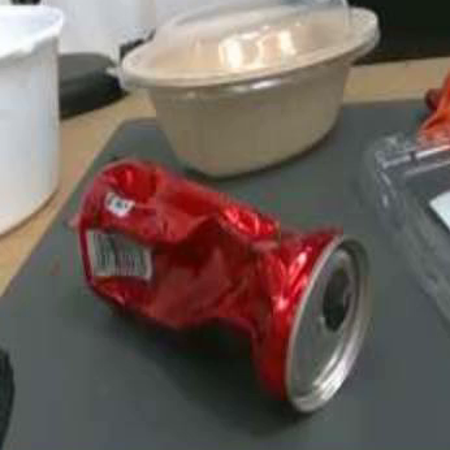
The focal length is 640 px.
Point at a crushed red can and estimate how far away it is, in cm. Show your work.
Pixel: (181, 255)
Endpoints: (89, 190), (361, 344)
Size in the image = sqrt((361 - 89)^2 + (344 - 190)^2) = 313 px
Physical size ≈ 13.2 cm
Distance = focal length * physical size / size in the image = 640 * 13.2 / 313 = 27.0 cm
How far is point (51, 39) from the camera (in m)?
0.393
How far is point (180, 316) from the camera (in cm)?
25.8
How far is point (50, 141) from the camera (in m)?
0.433
